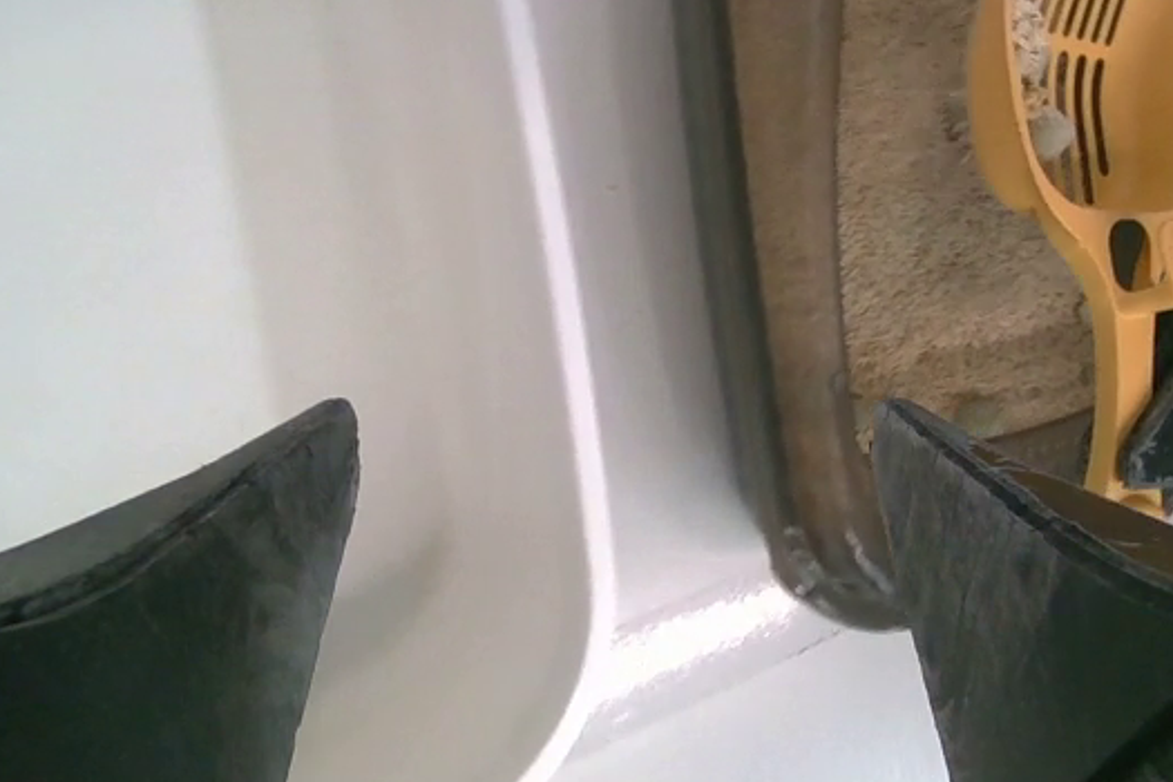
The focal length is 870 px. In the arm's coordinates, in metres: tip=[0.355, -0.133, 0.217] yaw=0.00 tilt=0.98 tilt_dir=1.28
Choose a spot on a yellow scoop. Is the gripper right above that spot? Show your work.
Yellow scoop: pixel (1082, 86)
Going straight down, the gripper lands at: (416, 384)
Error right in the picture ≈ 0.223 m
Error up in the picture ≈ 0.108 m
Picture right, in the arm's axes = (cos(yaw), sin(yaw)) = (cos(0.00), sin(0.00)) = (1.000, 0.000)
Picture up, in the arm's axes = (-sin(yaw), cos(yaw)) = (0.000, 1.000)
Move = error right × picture right + error up × picture up = 0.223 × (1.000, 0.000) + 0.108 × (0.000, 1.000) = (0.223, 0.108) m
Target = tip + move = (0.355, -0.133) + (0.223, 0.108) = (0.578, -0.025) m
Length of the move = √(0.223² + 0.108²) = 0.248 m
Lined up (within 0.02 m)? 0.248 ≥ 0.02, so no
